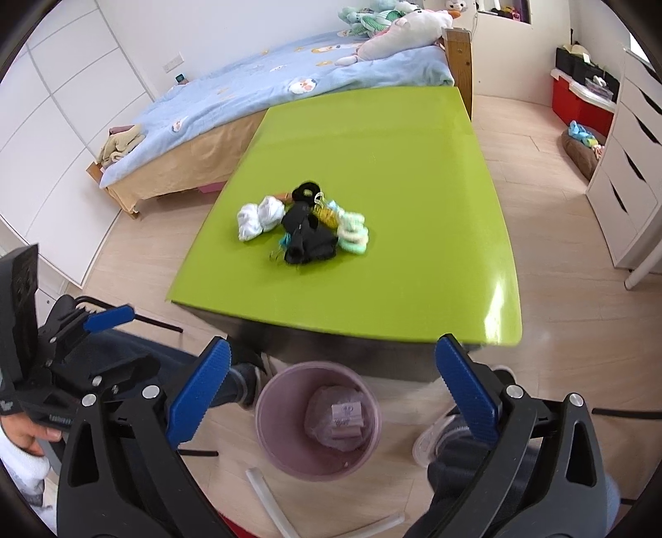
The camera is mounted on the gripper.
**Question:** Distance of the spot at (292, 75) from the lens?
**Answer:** approximately 70.5 centimeters

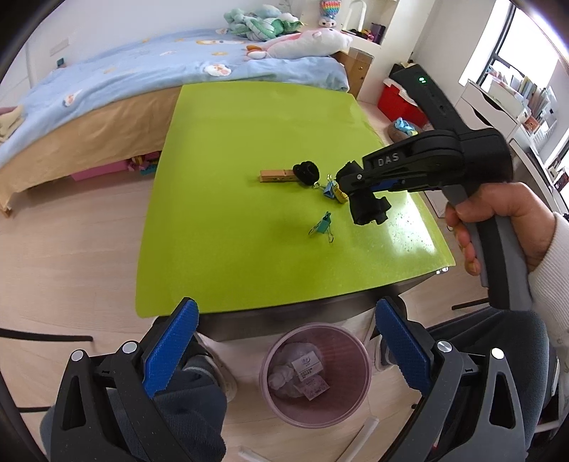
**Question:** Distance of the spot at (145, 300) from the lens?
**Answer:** approximately 19.7 centimeters

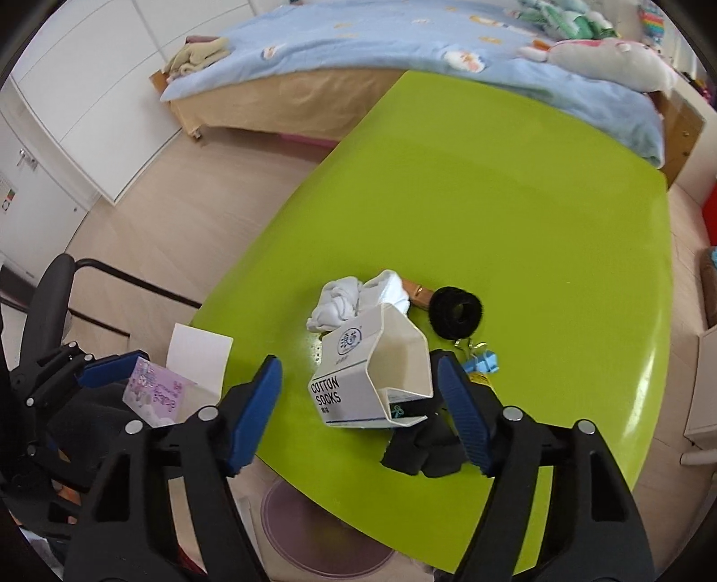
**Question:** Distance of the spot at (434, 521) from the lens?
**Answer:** approximately 13.5 centimeters

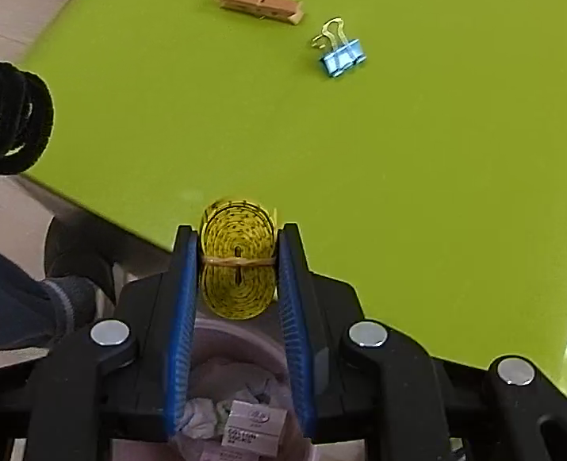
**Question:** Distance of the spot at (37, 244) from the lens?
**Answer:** approximately 69.3 centimeters

